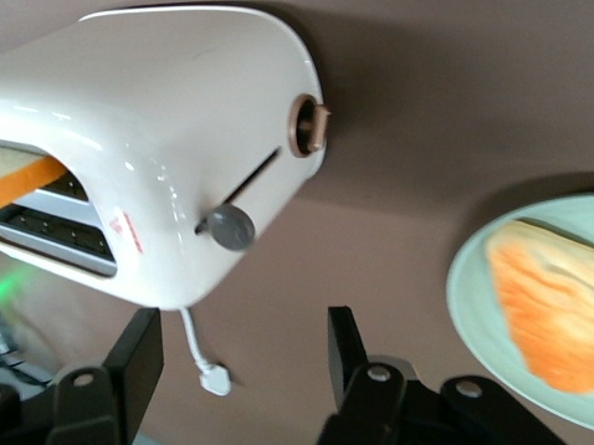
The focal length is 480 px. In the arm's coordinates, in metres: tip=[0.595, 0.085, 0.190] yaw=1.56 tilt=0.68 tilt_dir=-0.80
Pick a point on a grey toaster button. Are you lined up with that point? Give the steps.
Grey toaster button: pixel (230, 226)
Going straight down, the gripper lands at: (418, 85)
Gap right in the image ≈ -0.039 m
Gap up in the image ≈ -0.015 m
Image right, in the arm's axes = (cos(yaw), sin(yaw)) = (cos(1.56), sin(1.56)) = (0.011, 1.000)
Image up, in the arm's axes = (-sin(yaw), cos(yaw)) = (-1.000, 0.011)
Move = gap right × image right + gap up × image up = -0.039 × (0.011, 1.000) + (-0.015) × (-1.000, 0.011) = (0.015, -0.039) m
New position = tip + move = (0.595, 0.085) + (0.015, -0.039) = (0.610, 0.046) m
Length of the move = √(0.015² + (-0.039)²) = 0.042 m
Lined up (within 0.02 m)? 0.042 ≥ 0.02, so no
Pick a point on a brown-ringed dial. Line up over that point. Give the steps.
Brown-ringed dial: pixel (308, 126)
Going straight down, the gripper lands at: (418, 85)
Gap right in the image ≈ -0.050 m
Gap up in the image ≈ -0.018 m
Image right, in the arm's axes = (cos(yaw), sin(yaw)) = (cos(1.56), sin(1.56)) = (0.011, 1.000)
Image up, in the arm's axes = (-sin(yaw), cos(yaw)) = (-1.000, 0.011)
Move = gap right × image right + gap up × image up = -0.050 × (0.011, 1.000) + (-0.018) × (-1.000, 0.011) = (0.017, -0.050) m
New position = tip + move = (0.595, 0.085) + (0.017, -0.050) = (0.612, 0.035) m
Length of the move = √(0.017² + (-0.050)²) = 0.053 m
Lined up before moving (within 0.02 m)? 0.053 ≥ 0.02, so no
